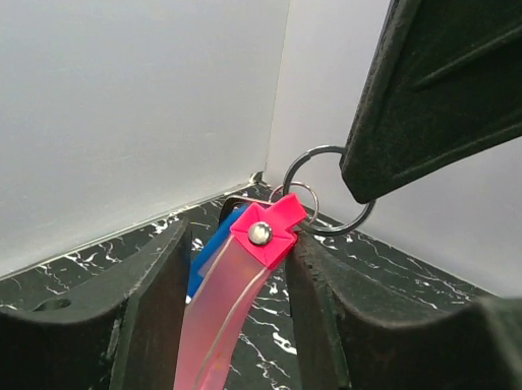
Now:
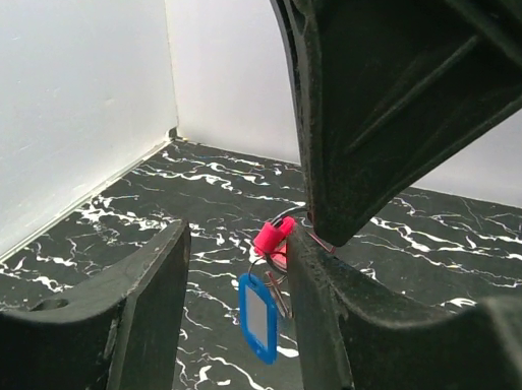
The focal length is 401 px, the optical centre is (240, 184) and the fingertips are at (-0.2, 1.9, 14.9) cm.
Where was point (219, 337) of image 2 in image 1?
[245, 384]
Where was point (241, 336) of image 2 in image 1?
out of view
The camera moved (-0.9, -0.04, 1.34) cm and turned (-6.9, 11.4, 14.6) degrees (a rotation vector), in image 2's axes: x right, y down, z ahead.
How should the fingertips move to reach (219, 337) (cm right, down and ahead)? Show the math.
In image 1: (245, 384)
Lens distortion: small, but the parallax is too slight for a reliable depth
Estimated depth ≈ 38.5 cm
Right of the camera = (x - centre x) · depth / focal length = (219 - 240) · 38.5 / 401 = -2.0 cm
Down from the camera = (y - centre y) · depth / focal length = (337 - 184) · 38.5 / 401 = 14.7 cm
Offset = (right, down, depth) - fingertips = (-2.0, 14.7, 38.5) - (-0.2, 1.9, 14.9) = (-1.8, 12.8, 23.6) cm
Is that point where the fingertips would close? no
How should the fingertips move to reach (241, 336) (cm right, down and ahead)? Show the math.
In image 1: out of view, so can't triangulate
Estimated depth ≈ 38.4 cm
Right of the camera = (x - centre x) · depth / focal length = (241 - 240) · 38.4 / 401 = 0.1 cm
Down from the camera = (y - centre y) · depth / focal length = (336 - 184) · 38.4 / 401 = 14.6 cm
Offset = (right, down, depth) - fingertips = (0.1, 14.6, 38.4) - (-0.2, 1.9, 14.9) = (0.3, 12.7, 23.5) cm
Is that point where the fingertips would close? no
